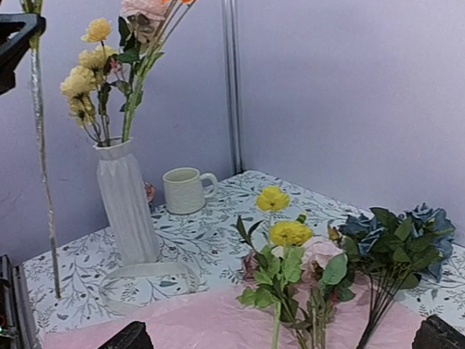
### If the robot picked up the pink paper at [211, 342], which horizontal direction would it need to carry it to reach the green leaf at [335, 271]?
Right

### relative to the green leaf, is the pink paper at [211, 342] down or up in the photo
Down

